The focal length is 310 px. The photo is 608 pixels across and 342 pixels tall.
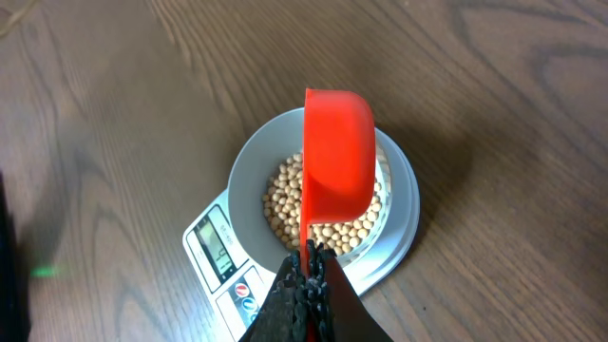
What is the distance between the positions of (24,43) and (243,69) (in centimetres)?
57.2

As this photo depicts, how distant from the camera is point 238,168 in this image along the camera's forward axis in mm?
233

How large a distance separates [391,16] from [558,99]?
0.166 m

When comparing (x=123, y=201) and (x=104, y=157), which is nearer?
(x=123, y=201)

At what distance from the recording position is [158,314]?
32.3 cm

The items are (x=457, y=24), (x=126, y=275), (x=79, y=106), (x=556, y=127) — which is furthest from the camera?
(x=79, y=106)

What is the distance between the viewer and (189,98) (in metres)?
0.393

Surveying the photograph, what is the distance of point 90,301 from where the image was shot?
1.194ft

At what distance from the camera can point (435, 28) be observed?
29.2 centimetres

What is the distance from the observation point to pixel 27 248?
1.439 ft

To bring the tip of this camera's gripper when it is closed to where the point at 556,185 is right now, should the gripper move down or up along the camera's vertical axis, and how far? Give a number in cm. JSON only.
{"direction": "up", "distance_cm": 2.3}

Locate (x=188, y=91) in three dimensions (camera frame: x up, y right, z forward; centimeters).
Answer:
(10.0, -14.6, 39.7)

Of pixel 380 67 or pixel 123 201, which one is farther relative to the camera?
pixel 123 201

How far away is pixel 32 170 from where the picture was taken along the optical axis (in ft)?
1.598

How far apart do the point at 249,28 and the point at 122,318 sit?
1.219ft

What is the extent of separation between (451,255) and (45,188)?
0.552 metres

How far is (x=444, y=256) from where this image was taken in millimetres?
238

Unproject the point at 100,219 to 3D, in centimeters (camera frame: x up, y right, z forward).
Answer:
(-6.6, -26.0, 39.6)

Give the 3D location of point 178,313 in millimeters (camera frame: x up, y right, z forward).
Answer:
(-148, -126, 314)

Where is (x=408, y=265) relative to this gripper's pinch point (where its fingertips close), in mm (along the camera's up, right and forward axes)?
(-42, 86, 151)

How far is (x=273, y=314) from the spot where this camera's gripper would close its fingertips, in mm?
30

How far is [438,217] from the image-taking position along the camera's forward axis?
0.247 meters

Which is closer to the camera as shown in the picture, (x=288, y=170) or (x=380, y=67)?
(x=288, y=170)

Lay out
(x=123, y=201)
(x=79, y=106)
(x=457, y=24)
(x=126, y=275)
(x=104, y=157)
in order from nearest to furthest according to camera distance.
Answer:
(x=457, y=24), (x=126, y=275), (x=123, y=201), (x=104, y=157), (x=79, y=106)

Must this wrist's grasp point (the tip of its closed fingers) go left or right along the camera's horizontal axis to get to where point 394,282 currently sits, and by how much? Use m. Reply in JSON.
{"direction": "right", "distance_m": 0.075}

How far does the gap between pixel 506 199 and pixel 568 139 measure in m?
0.063

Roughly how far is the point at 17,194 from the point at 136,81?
0.272 m
